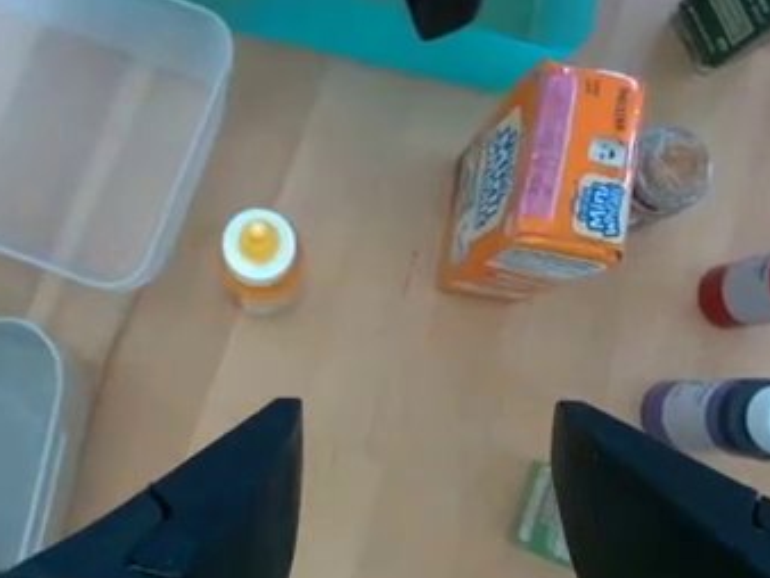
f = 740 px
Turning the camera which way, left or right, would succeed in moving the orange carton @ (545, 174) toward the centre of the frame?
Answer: right
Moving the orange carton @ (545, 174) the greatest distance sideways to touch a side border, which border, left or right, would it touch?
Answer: left
